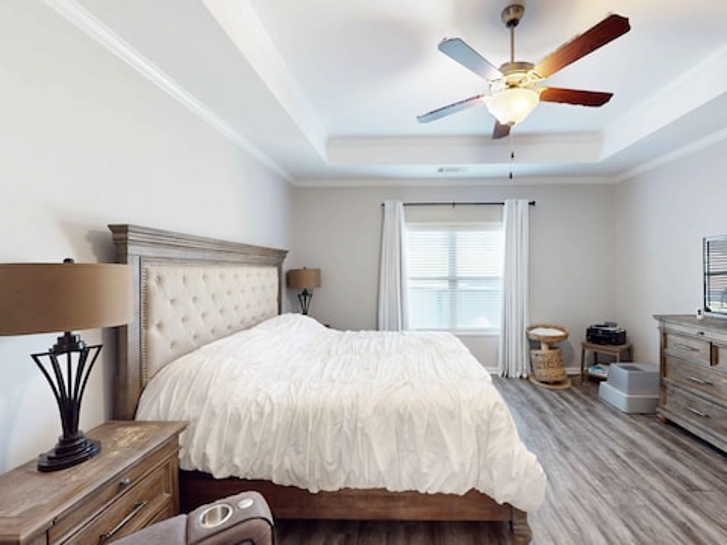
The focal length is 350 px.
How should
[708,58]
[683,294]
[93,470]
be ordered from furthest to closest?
[683,294] → [708,58] → [93,470]

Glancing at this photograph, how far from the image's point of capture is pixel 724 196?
270cm

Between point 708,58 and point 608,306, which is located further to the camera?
point 608,306

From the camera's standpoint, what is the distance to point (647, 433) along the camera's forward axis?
2706 millimetres

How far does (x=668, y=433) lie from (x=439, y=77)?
340cm

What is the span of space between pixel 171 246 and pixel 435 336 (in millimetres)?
2183

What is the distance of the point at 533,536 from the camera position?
177cm

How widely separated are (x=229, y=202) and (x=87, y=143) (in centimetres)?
127

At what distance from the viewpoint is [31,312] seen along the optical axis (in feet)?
3.89

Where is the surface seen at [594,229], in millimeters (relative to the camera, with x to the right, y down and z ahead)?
(2997, -555, 4257)

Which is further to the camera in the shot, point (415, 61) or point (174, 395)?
point (415, 61)

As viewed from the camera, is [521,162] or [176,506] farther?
[521,162]

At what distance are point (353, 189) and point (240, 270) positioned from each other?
6.95 feet

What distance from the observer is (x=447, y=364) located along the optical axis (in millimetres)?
2292

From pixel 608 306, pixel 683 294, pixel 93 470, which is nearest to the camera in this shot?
pixel 93 470

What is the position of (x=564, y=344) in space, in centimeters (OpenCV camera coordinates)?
(261, 93, 430)

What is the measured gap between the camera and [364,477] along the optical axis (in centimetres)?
173

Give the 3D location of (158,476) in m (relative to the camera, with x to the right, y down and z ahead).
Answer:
(-0.84, 0.85, 1.58)

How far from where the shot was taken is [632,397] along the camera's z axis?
122 inches

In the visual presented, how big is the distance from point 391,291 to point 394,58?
273 centimetres

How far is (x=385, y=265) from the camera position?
4.51 m

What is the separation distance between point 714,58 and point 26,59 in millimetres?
3695

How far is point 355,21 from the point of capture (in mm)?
2024
